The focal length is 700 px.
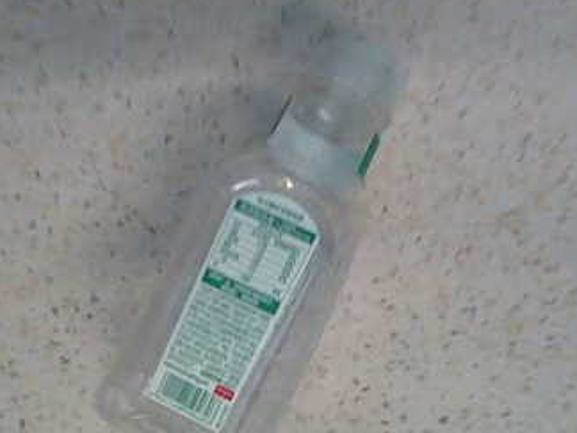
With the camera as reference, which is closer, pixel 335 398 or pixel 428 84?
pixel 335 398

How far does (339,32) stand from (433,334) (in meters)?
0.137

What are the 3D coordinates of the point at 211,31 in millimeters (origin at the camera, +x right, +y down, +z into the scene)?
(-35, -84, 309)

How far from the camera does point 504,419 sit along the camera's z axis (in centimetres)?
27.6

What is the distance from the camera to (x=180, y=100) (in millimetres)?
302

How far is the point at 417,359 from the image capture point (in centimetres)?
28.0

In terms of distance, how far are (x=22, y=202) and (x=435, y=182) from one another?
0.578 ft

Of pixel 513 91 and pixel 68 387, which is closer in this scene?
pixel 68 387

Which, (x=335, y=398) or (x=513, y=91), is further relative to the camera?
(x=513, y=91)

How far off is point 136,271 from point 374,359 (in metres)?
0.103

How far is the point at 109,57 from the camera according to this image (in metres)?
0.306

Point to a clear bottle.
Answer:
[250, 285]

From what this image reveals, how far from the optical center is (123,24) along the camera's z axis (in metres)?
0.310

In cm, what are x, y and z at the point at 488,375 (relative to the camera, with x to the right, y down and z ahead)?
(7.8, 6.2, 28.0)

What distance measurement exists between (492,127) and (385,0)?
75 mm

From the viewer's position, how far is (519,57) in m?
0.308

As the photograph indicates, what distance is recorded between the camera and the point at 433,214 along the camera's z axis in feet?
0.960

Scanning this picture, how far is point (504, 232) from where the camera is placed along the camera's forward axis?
292mm
